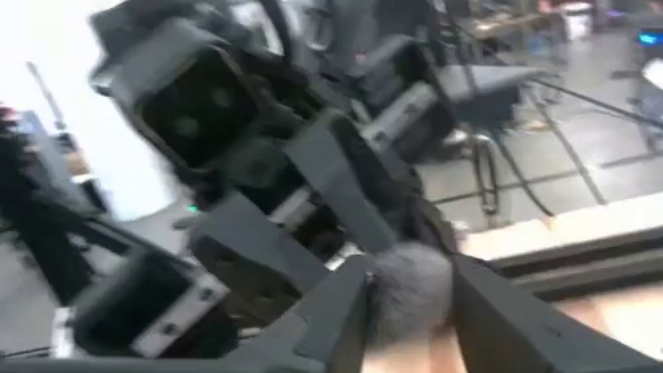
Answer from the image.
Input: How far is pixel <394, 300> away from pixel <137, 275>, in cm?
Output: Approx. 11.4 centimetres
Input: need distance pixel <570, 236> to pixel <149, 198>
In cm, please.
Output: Approx. 408.0 centimetres
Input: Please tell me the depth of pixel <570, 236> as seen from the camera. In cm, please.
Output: Approx. 50.0 centimetres
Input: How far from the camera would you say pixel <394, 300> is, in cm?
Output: Approx. 11.0 centimetres
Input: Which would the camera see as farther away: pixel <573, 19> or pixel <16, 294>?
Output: Pixel <573, 19>
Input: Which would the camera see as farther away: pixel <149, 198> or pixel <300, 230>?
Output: Pixel <149, 198>
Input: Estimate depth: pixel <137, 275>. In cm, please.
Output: Approx. 17.5 centimetres
